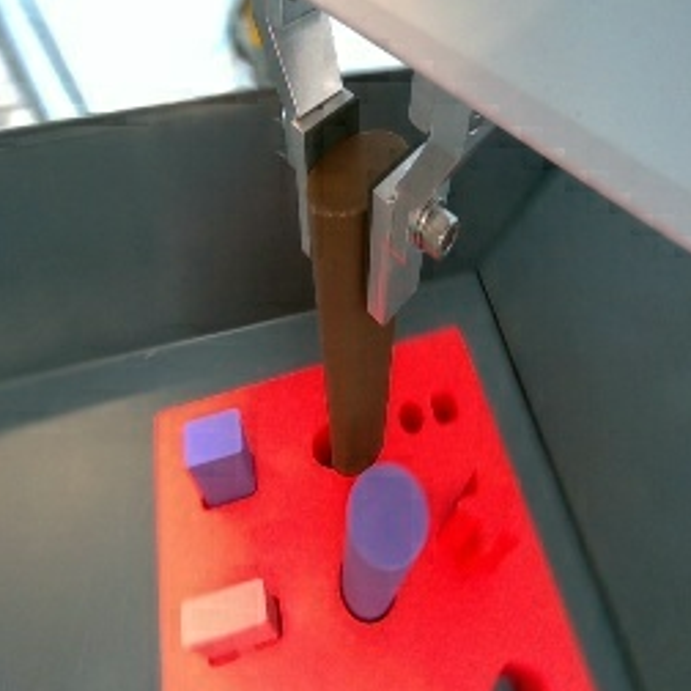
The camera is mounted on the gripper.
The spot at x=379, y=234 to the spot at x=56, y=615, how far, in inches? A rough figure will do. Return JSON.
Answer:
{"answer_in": 12}
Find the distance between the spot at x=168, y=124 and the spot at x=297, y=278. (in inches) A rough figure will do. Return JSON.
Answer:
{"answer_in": 5}
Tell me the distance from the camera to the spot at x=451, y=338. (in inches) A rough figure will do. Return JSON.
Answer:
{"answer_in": 13}
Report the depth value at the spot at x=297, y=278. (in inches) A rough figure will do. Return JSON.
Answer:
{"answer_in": 15}
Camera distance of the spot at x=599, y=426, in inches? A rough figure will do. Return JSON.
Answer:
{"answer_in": 13}
